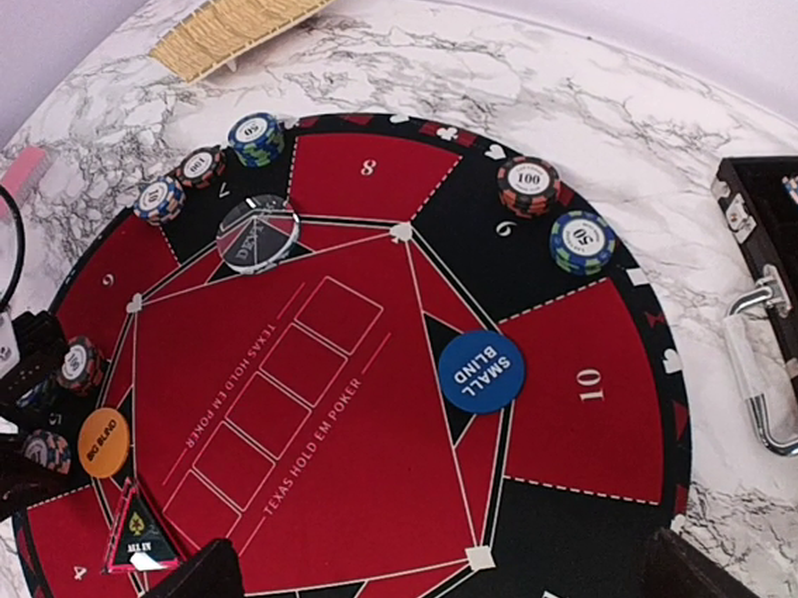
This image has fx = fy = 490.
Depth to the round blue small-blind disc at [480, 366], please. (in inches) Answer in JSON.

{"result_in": 10.6}

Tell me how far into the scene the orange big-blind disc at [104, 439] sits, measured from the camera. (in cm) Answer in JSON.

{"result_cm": 26.7}

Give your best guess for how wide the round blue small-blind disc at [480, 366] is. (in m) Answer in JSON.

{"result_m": 0.048}

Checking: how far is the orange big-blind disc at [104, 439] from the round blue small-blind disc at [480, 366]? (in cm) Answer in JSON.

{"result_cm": 25.3}

